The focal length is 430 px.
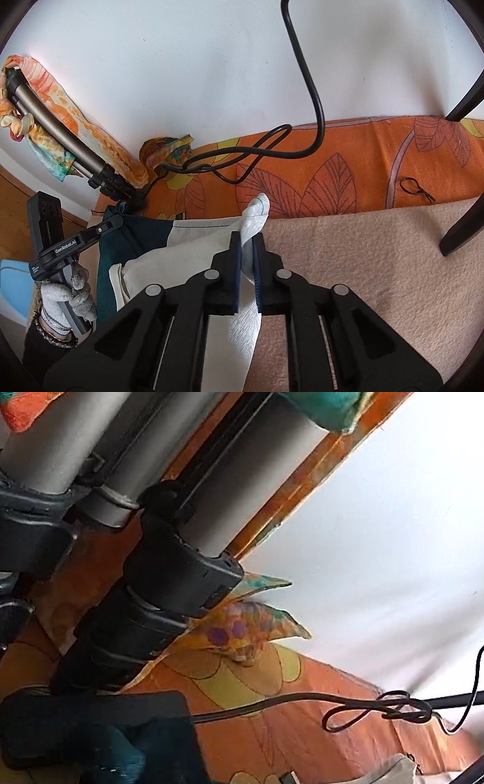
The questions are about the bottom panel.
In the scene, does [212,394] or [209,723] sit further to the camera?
[209,723]

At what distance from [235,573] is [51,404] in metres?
0.06

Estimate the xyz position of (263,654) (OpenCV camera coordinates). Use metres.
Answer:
(0.013, 0.038, 0.250)

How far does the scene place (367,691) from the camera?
1.154 feet

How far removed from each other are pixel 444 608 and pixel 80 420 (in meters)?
0.30

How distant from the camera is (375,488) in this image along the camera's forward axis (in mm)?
196

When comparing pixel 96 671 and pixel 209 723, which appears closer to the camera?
pixel 96 671

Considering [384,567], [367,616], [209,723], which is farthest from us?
[367,616]

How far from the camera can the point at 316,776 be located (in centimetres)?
21.4

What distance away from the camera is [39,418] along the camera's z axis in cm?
6.6

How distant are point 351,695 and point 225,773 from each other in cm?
17.7

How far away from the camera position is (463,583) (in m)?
0.29

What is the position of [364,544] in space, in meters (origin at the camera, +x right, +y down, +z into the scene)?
(0.067, -0.025, 0.225)

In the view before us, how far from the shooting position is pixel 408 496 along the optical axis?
205 mm

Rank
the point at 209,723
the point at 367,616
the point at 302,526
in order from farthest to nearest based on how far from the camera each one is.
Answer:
the point at 367,616 > the point at 302,526 > the point at 209,723

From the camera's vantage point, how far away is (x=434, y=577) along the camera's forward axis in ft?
0.88

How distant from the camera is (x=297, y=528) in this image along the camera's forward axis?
20.2 cm

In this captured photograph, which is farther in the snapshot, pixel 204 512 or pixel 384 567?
pixel 384 567

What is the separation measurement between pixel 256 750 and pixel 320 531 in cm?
10.8

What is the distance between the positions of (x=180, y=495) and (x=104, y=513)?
0.061ft

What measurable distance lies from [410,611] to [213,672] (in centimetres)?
16.6

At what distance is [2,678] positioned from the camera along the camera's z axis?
12.2 centimetres

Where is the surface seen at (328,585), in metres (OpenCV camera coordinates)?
(0.050, -0.003, 0.243)
